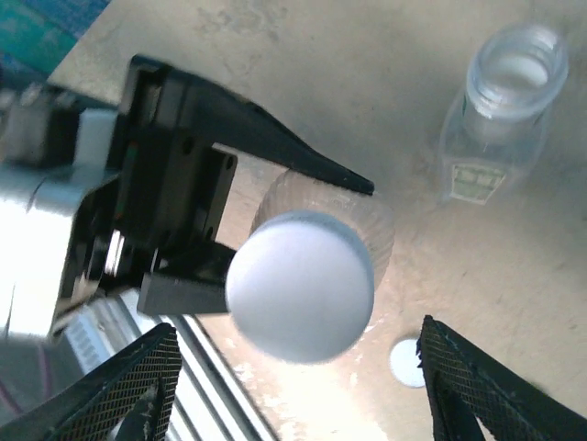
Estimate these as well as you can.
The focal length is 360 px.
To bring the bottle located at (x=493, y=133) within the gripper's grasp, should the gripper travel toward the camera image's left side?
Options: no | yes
no
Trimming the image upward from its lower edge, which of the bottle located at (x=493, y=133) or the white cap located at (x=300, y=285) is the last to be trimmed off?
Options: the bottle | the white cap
the bottle
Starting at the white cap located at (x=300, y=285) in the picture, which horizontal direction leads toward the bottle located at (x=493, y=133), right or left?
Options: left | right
right
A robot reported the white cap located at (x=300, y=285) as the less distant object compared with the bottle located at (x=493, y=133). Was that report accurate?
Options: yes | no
yes
